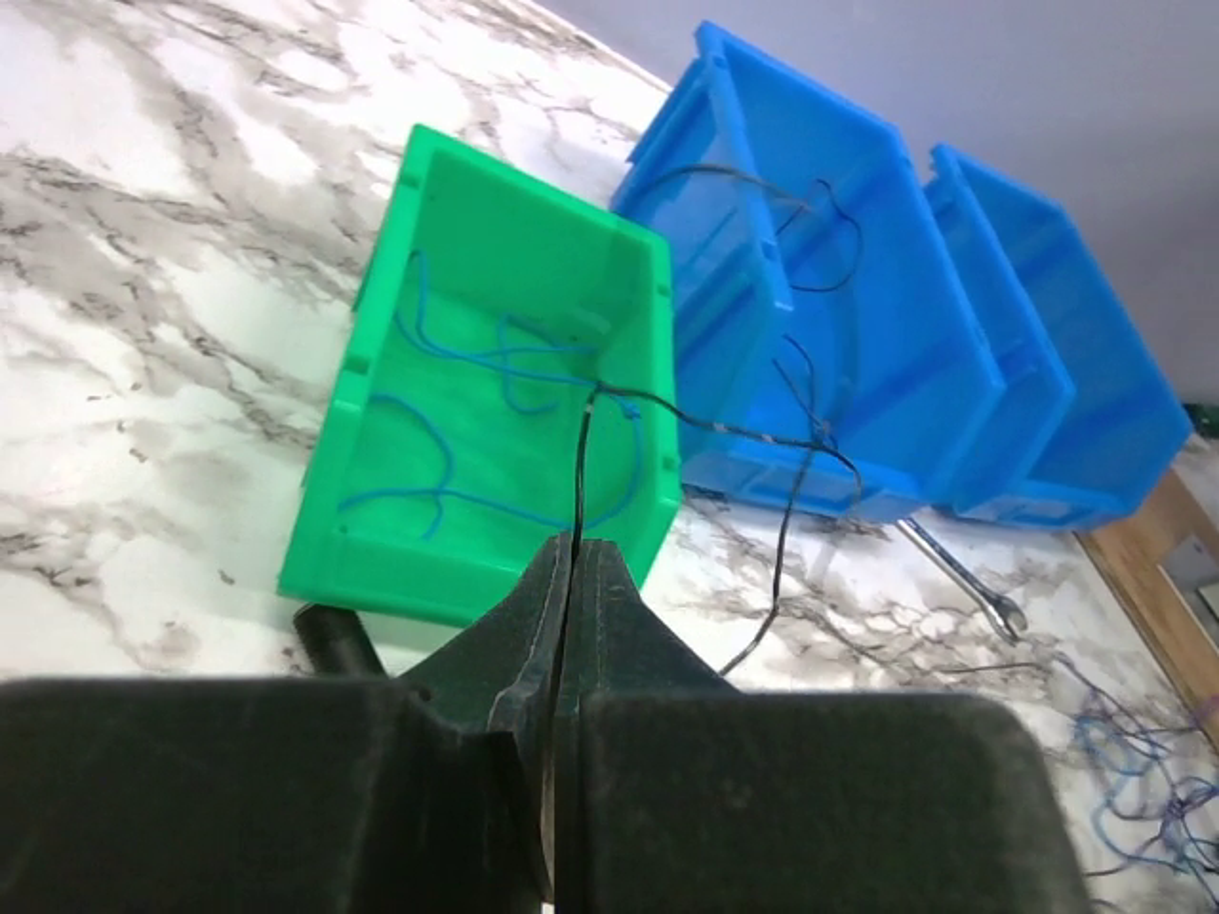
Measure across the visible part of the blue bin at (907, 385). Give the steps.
Real size ≈ 23.9 cm
Edges: (624, 177), (1001, 393)
Apparent size = √((1001 - 624)² + (393 - 177)²) = 434 px
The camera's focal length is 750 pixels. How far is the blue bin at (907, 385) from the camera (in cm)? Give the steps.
Depth = focal length × real size / apparent size = 750 × 23.9 / 434 = 41.3 cm
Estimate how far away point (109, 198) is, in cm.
29.7
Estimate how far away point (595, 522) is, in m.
0.30
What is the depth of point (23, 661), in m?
0.21
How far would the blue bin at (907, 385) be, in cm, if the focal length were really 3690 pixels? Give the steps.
Depth = focal length × real size / apparent size = 3690 × 23.9 / 434 = 203.2 cm
